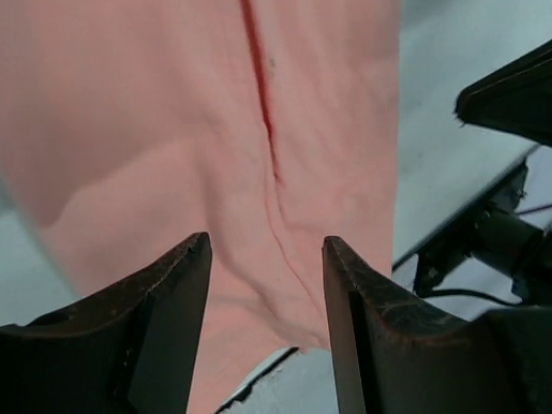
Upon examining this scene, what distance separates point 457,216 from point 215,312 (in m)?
0.29

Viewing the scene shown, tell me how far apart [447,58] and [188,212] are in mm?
218

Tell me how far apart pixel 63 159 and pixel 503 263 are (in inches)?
16.76

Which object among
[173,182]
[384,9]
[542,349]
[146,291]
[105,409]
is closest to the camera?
[542,349]

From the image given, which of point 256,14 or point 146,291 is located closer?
point 146,291

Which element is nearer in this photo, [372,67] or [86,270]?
[86,270]

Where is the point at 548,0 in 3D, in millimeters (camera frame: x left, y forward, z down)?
(-238, 357, -180)

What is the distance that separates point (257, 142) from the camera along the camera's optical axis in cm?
22.4

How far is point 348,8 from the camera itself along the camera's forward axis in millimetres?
218

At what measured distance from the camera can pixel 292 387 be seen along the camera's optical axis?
0.37 m

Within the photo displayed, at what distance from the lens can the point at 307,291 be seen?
1.024ft

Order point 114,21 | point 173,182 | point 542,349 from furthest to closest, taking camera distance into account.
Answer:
point 173,182 > point 114,21 > point 542,349

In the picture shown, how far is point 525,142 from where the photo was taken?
1.549 feet

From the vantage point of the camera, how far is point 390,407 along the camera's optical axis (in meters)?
0.06

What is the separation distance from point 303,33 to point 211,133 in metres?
0.07

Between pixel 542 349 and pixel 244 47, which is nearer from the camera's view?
pixel 542 349

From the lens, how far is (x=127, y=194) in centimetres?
19.1

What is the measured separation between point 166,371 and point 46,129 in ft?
0.35

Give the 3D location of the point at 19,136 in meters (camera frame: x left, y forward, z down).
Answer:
(0.092, 0.151, -0.025)

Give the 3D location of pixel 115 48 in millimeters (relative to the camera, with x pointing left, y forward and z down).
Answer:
(59, 154, -59)

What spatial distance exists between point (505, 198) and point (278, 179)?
36.3 centimetres

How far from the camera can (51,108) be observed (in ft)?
0.50

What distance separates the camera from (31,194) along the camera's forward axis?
0.17m
